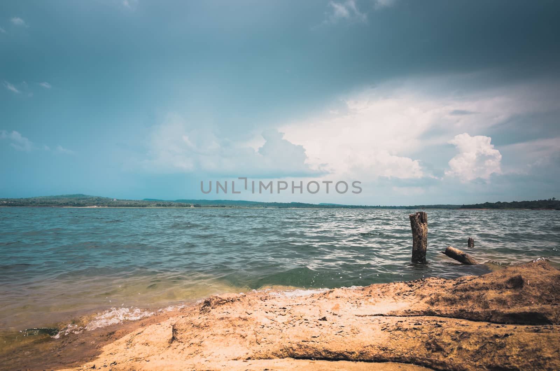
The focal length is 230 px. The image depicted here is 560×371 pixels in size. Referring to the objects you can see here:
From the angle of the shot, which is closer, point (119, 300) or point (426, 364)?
point (426, 364)

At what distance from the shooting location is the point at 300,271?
31.9 feet

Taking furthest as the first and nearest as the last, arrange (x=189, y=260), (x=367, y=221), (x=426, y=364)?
(x=367, y=221) → (x=189, y=260) → (x=426, y=364)

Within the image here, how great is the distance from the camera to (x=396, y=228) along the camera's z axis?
2555cm

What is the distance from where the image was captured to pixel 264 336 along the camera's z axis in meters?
3.47

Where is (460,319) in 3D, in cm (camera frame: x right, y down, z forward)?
(263, 195, 336)

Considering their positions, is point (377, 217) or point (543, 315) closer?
point (543, 315)

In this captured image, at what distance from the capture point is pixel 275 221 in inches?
1475

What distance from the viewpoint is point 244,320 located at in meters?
3.97

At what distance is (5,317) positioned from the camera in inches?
240

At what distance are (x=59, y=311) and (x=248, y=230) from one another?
19.4 m

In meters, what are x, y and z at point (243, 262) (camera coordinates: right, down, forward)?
(-1.82, 3.88, 11.57)

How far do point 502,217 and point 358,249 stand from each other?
56.8 metres

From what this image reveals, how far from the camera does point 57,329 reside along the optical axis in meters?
5.52

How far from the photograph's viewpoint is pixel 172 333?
426cm

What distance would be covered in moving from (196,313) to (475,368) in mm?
4742

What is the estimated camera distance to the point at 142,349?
3.87 metres

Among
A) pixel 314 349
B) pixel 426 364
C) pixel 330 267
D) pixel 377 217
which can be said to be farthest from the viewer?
pixel 377 217

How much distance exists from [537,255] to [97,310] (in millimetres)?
19833

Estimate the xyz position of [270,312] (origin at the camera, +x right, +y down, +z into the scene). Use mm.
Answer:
(-193, 2450, 4461)

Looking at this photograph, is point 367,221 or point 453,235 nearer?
point 453,235

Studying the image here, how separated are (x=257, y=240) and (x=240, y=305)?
1289 cm

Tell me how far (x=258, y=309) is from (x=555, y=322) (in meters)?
4.30
